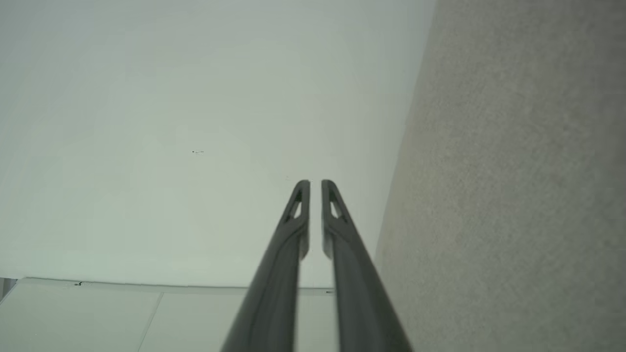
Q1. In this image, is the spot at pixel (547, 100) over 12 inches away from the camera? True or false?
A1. False.

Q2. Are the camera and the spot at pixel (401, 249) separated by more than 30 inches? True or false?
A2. False.

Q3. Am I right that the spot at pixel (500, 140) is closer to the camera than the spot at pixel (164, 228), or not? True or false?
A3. True.

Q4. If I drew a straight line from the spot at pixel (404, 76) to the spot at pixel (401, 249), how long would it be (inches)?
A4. 14.8

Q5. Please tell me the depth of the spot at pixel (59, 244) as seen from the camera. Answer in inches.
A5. 33.2

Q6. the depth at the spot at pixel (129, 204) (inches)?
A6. 29.8

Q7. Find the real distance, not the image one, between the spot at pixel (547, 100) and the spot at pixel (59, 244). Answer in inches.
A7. 52.7

